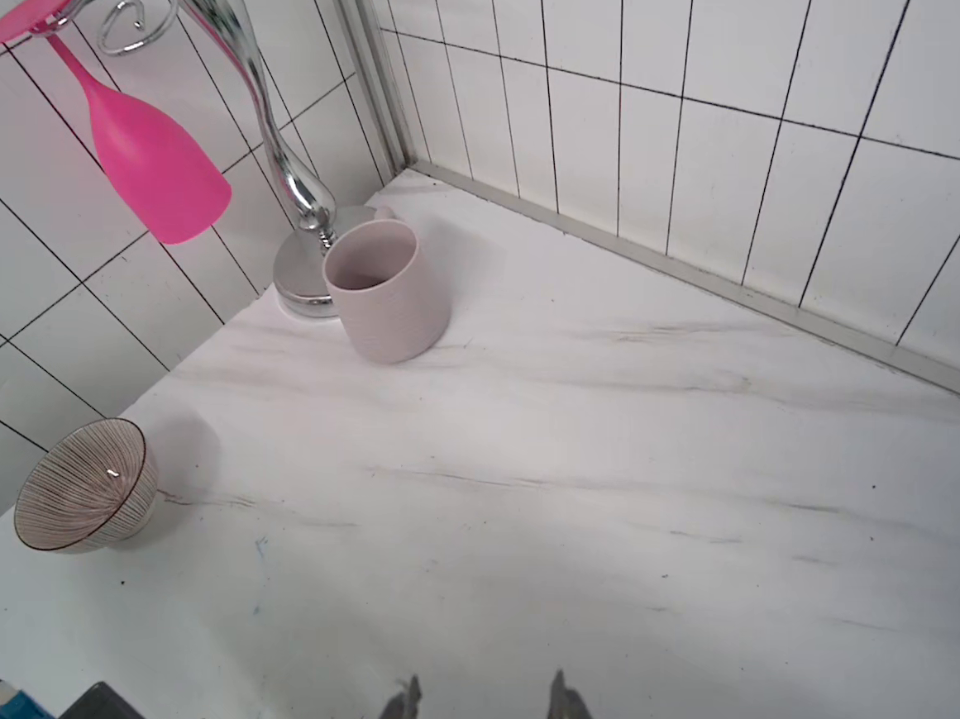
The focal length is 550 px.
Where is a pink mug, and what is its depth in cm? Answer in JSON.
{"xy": [388, 290], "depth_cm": 46.9}
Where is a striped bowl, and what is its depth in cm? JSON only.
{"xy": [84, 503], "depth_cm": 49.2}
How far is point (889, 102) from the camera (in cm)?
34.5
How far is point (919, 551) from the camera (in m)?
0.355
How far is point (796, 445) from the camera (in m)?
0.408
